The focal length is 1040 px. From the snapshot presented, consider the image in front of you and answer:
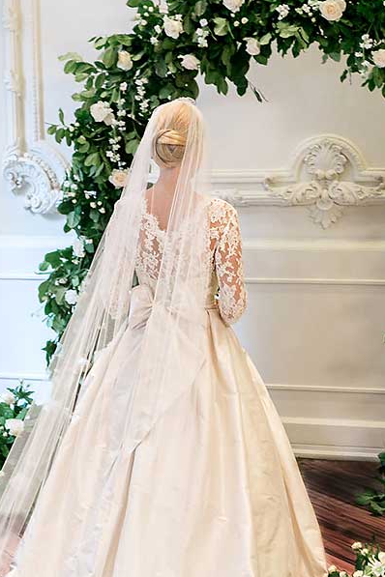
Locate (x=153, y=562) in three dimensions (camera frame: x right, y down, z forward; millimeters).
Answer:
(-111, 774, 2893)

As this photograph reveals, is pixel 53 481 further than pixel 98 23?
No

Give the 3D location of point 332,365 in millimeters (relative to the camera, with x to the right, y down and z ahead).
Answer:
(777, 430, 5751)

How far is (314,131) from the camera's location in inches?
226

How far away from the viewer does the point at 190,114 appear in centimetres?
320

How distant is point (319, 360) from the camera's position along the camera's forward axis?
5763 mm

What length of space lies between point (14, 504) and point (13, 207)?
3.49 meters

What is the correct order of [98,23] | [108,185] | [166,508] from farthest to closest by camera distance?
1. [98,23]
2. [108,185]
3. [166,508]

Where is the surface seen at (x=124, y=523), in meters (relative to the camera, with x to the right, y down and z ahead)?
(-0.20, 0.69, 3.01)

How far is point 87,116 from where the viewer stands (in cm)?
482

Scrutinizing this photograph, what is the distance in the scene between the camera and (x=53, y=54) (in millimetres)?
6147

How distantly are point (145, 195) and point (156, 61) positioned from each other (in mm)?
1671

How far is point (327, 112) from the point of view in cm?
570

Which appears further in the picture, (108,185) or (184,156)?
(108,185)

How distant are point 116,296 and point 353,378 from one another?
2834mm

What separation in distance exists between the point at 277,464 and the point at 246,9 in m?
2.27

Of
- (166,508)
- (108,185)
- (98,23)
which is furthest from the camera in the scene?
(98,23)

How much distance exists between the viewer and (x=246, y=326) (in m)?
5.86

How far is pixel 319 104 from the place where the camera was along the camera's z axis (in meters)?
5.72

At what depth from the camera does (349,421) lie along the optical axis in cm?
573

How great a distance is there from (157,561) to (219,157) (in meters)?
3.36

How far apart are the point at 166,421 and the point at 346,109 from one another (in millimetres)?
3076

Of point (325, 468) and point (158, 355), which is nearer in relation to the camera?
point (158, 355)
